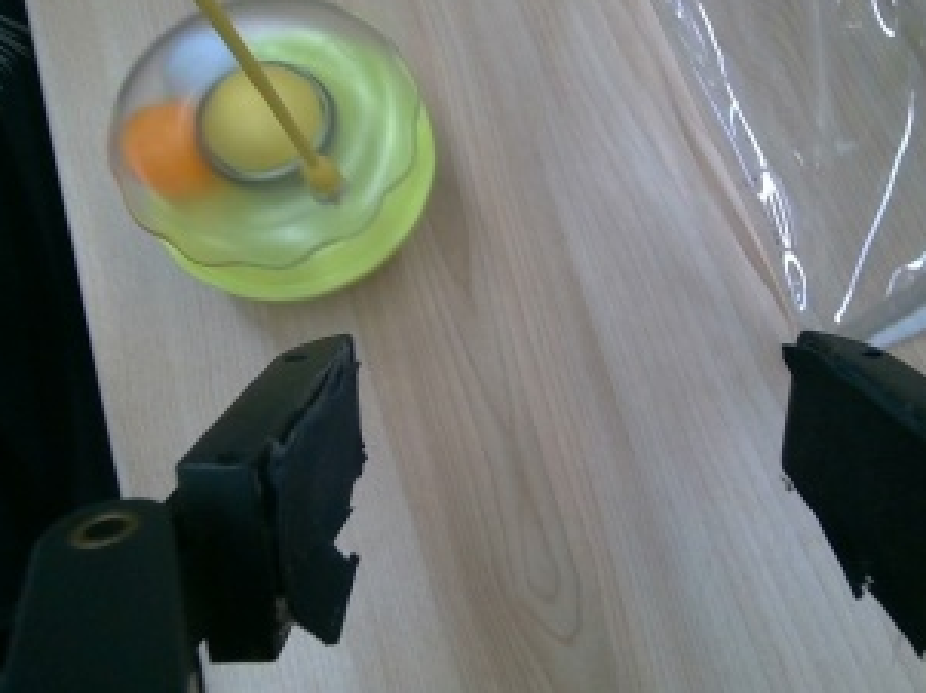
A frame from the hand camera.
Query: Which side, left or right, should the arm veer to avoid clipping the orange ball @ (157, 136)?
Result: right
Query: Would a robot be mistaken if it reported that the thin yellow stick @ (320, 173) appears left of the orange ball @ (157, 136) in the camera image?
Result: yes
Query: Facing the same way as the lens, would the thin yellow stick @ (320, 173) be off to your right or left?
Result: left
